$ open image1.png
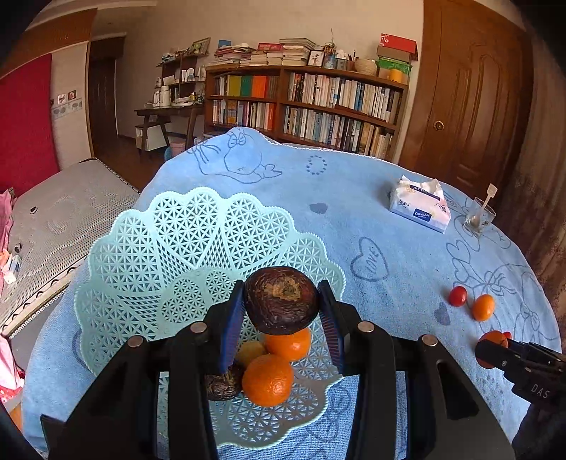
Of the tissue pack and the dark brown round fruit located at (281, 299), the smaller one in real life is the dark brown round fruit.
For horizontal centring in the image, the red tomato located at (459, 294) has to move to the left.
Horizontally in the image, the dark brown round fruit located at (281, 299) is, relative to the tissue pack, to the left.
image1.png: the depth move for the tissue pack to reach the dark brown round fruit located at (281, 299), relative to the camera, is closer
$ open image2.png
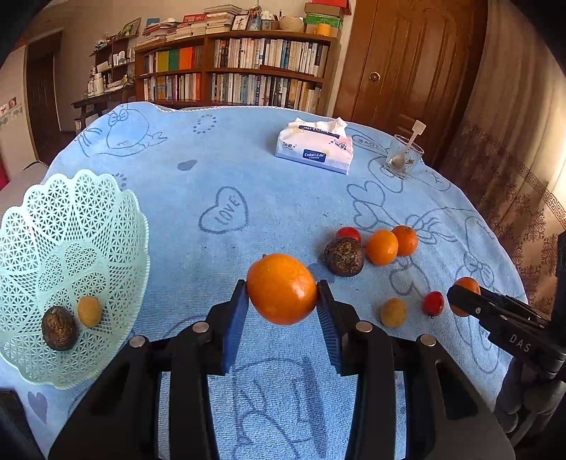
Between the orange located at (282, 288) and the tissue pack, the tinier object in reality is the orange.
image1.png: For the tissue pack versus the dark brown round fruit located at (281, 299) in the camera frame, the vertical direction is up.
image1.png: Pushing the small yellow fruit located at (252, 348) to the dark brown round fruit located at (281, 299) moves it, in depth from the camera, closer
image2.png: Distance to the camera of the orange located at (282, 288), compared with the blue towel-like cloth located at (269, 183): closer.
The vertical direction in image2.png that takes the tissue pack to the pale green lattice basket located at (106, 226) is down.
